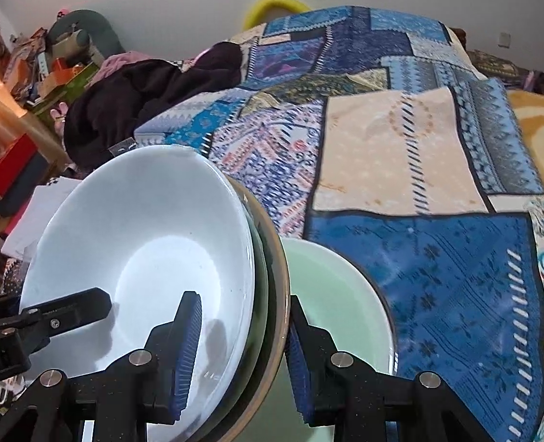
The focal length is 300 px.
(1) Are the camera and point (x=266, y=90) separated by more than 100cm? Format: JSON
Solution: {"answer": false}
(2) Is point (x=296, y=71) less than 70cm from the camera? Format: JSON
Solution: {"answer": true}
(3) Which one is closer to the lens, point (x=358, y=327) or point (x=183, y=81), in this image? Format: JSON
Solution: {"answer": "point (x=358, y=327)"}
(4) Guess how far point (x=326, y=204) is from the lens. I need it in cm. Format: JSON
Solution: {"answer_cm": 26.7}
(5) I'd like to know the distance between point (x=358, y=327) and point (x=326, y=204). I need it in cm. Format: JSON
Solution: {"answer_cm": 12.1}
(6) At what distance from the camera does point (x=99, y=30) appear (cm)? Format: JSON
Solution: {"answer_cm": 120.6}
